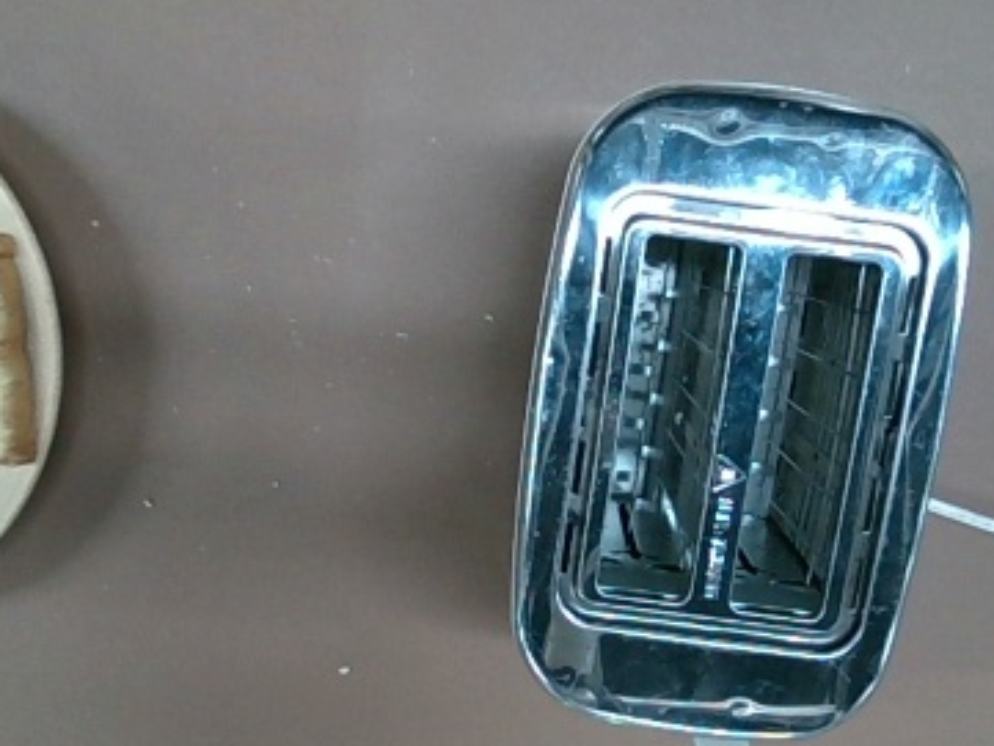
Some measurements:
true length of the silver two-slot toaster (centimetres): 24.5
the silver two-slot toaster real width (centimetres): 15.5
